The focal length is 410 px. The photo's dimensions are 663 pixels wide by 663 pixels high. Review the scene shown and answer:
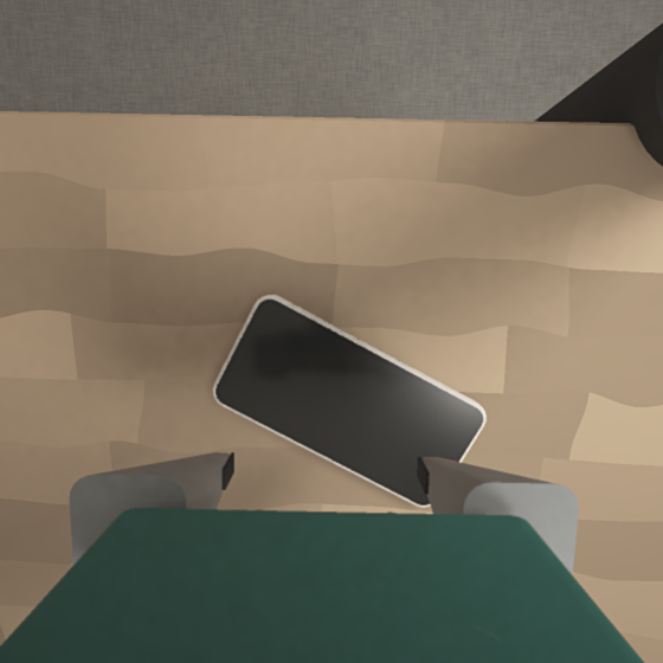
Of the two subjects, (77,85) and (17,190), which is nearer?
(17,190)

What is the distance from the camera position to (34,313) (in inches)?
9.18

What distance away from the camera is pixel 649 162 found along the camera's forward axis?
0.707ft

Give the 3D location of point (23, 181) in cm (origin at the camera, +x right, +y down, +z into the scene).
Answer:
(-16.9, -8.2, 22.3)

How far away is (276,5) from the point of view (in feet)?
2.55

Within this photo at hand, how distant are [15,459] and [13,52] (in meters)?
0.94

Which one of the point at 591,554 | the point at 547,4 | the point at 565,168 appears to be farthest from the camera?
the point at 547,4

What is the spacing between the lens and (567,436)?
9.40 inches

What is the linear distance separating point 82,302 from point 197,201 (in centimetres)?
8.8

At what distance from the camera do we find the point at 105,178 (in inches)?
8.72

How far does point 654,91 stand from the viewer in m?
0.20

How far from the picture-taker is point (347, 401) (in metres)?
0.23

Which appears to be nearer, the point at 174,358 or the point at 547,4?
the point at 174,358

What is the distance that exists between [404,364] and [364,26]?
2.675 ft

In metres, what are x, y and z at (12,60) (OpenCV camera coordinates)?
(-0.626, -0.531, 0.799)

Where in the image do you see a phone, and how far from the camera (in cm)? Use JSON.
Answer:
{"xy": [343, 398], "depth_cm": 22.9}

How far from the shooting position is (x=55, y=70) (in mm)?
800

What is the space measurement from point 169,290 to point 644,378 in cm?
27.5
